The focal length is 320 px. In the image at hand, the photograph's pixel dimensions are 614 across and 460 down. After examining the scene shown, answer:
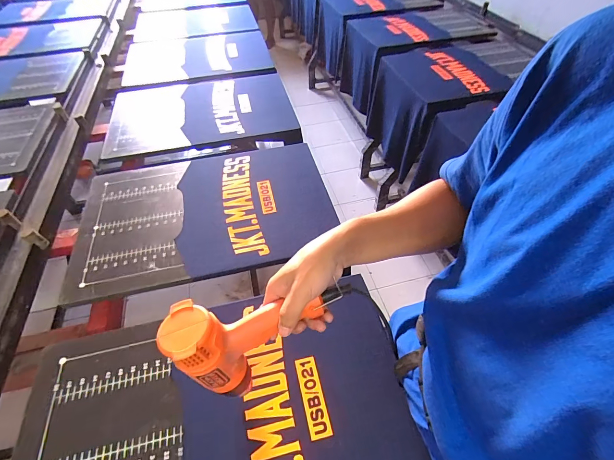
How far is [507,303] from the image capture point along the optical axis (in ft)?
0.893

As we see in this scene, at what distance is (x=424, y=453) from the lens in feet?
1.495

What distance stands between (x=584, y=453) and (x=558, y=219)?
164 mm

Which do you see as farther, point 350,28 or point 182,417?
point 350,28

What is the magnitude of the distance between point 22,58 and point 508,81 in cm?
209.0

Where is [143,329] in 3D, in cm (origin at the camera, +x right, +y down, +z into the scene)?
(-30.3, 18.5, 58.6)

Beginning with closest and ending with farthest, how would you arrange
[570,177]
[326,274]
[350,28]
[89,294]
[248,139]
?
[570,177] → [326,274] → [89,294] → [248,139] → [350,28]

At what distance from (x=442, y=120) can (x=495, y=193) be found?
0.966 metres

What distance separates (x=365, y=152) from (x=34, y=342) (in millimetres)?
1910

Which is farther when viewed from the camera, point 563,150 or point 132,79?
point 132,79

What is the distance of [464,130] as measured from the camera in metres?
1.185

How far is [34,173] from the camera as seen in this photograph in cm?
102.8

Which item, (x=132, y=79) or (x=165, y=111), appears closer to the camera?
(x=165, y=111)

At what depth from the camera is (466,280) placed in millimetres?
349

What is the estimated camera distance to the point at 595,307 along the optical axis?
0.208 metres

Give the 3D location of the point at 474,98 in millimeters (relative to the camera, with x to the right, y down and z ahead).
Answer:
(625, -489, 1175)

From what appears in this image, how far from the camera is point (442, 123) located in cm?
115.1

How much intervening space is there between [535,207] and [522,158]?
0.050 metres

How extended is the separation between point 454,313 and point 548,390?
0.109 meters

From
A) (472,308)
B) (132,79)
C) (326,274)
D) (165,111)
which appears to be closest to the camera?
(472,308)

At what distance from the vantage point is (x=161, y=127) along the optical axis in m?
1.254

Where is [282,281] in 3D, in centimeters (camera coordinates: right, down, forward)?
(-2.9, 6.0, 37.2)

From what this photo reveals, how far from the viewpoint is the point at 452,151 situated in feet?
4.094
